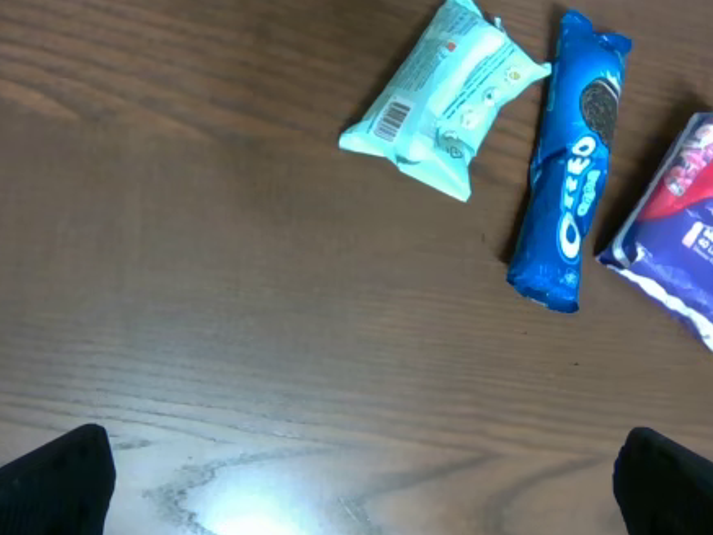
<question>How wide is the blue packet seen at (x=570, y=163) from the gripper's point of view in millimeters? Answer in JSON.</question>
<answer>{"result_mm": 45}</answer>
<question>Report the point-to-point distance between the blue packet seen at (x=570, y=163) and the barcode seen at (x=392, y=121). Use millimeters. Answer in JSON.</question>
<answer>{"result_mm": 118}</answer>
